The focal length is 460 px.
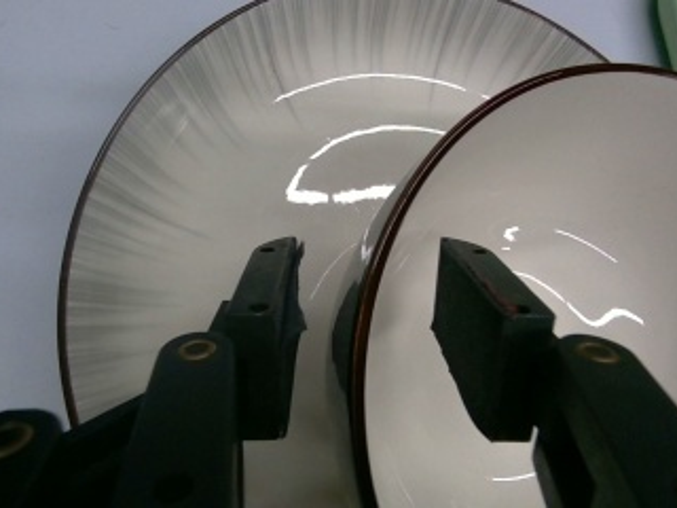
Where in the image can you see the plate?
(193, 180)

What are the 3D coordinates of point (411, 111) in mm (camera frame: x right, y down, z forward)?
(34, -67, 218)

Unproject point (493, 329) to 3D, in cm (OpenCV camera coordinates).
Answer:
(2.6, 1.2, 7.7)

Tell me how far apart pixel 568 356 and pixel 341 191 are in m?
0.15

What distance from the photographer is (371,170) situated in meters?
0.21

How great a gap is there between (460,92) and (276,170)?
0.10 meters

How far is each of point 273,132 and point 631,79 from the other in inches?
5.14

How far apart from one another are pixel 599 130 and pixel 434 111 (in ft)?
0.30

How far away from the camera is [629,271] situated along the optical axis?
0.17 m

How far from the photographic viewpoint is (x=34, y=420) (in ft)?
0.20

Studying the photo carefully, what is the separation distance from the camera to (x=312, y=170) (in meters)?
0.21

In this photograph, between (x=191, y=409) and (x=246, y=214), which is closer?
(x=191, y=409)

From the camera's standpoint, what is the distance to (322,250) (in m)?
0.20

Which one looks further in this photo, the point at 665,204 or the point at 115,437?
the point at 665,204

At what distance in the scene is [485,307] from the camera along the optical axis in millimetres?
80

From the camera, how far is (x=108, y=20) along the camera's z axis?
0.20 metres

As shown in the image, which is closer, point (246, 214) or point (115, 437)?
point (115, 437)

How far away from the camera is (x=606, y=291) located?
0.580 ft
